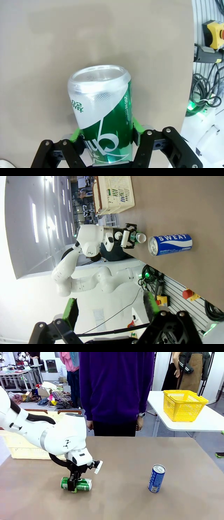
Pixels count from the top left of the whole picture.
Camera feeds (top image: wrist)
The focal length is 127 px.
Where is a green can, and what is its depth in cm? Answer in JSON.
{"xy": [101, 115], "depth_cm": 8.8}
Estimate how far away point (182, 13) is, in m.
0.13
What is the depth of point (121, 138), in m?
0.10
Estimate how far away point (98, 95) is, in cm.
8.3
